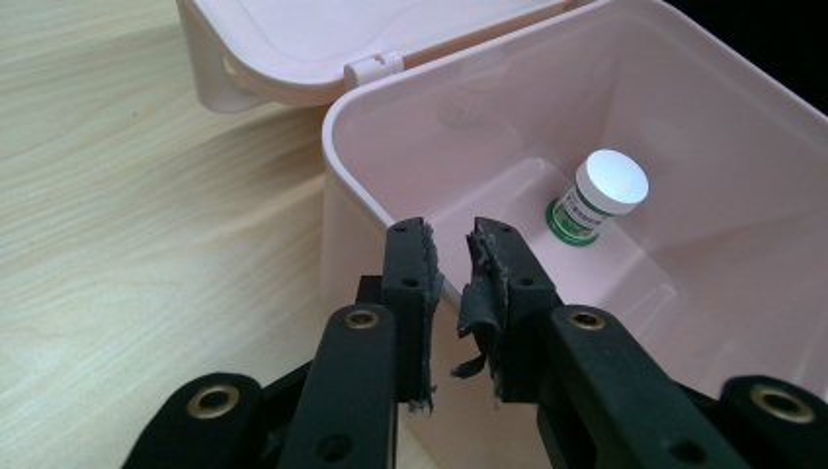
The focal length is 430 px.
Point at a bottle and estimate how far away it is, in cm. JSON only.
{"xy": [610, 188], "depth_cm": 24.5}
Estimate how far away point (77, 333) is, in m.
0.197
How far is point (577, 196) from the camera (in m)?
0.262
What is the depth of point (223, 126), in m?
0.277
